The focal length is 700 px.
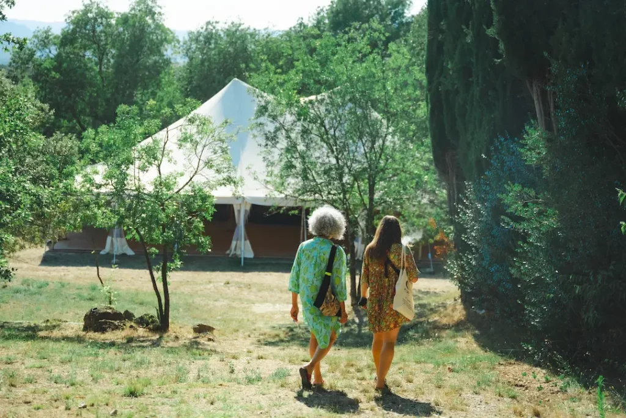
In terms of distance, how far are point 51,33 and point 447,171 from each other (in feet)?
93.9

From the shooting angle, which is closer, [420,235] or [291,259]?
[420,235]

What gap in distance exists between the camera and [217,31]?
1766 inches

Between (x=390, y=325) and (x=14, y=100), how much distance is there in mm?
5320

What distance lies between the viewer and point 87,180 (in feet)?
36.6

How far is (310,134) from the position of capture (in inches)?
580

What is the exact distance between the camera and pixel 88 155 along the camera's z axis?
11.2 meters

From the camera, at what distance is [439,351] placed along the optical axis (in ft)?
30.4

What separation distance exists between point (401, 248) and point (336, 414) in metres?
1.61

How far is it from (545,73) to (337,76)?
7022 millimetres

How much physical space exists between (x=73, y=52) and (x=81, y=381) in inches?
1268

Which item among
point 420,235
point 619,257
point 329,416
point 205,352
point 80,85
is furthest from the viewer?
point 80,85

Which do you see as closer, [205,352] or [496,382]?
[496,382]

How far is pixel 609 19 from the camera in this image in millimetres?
6512

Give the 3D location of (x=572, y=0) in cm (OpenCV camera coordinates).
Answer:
(281, -225, 757)

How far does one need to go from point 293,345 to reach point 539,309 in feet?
16.2

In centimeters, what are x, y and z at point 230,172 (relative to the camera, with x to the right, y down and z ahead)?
(-143, -64, 1218)

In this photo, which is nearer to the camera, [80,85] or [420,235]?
[420,235]

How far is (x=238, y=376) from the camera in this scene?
7062 mm

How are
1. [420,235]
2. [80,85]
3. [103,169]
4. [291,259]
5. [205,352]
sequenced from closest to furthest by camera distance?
[205,352]
[103,169]
[420,235]
[291,259]
[80,85]

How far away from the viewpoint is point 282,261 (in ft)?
76.9

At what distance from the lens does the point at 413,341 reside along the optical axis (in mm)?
10906

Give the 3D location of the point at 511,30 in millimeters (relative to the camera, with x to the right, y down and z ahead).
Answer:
(2267, -2034, 7973)
